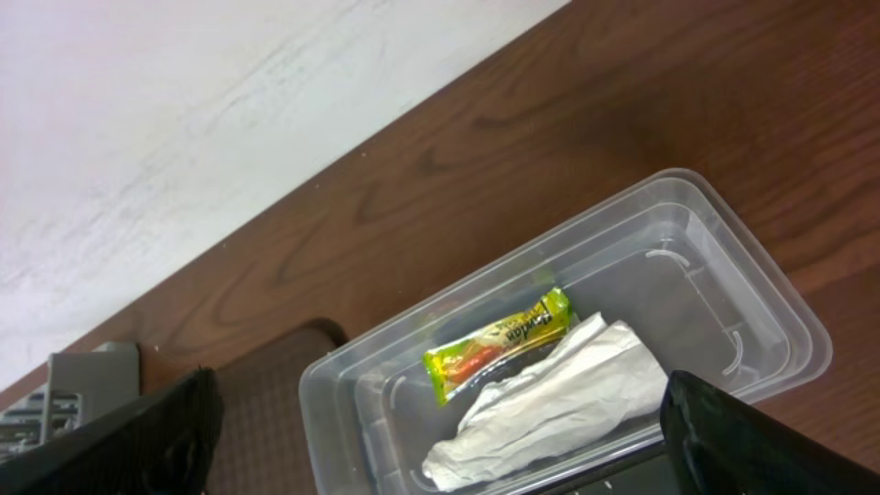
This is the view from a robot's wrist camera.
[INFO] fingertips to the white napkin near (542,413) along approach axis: 178 millimeters
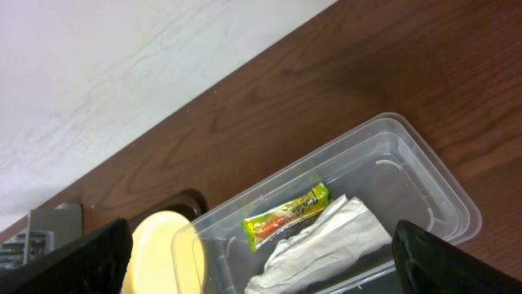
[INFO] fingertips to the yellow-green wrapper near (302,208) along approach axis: 216 millimeters
